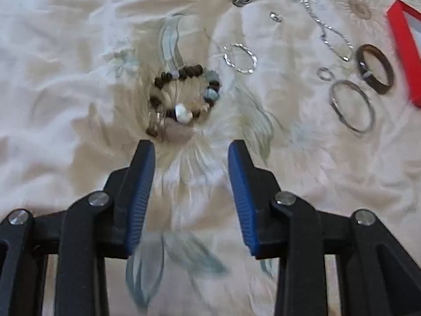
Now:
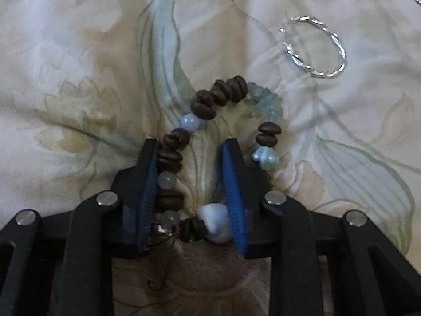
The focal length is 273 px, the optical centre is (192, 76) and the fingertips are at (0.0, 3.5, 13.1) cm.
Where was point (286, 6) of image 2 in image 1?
[231, 37]
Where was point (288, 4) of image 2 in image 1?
[232, 36]
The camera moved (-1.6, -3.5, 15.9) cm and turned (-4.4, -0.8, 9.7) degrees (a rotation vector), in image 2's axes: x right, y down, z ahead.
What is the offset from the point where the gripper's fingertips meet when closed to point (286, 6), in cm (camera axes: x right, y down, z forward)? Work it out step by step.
In image 1: (231, 37)
Lens distortion: too large to triangulate
Depth by eye: about 14.8 cm
Right of the camera: about 5.5 cm
Down from the camera: about -4.0 cm
From the fingertips = (right, down, depth) - fingertips = (5.5, -4.0, 14.8) - (0.0, 3.5, 13.1) = (5.5, -7.5, 1.7) cm
Between the fingers? no
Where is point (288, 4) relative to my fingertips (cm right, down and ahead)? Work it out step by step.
In image 1: (232, 36)
Lens distortion: too large to triangulate
Depth by eye: about 14.9 cm
Right of the camera: about 5.6 cm
Down from the camera: about -4.2 cm
From the fingertips = (right, down, depth) - fingertips = (5.6, -4.2, 14.9) - (0.0, 3.5, 13.1) = (5.6, -7.7, 1.8) cm
Between the fingers? no
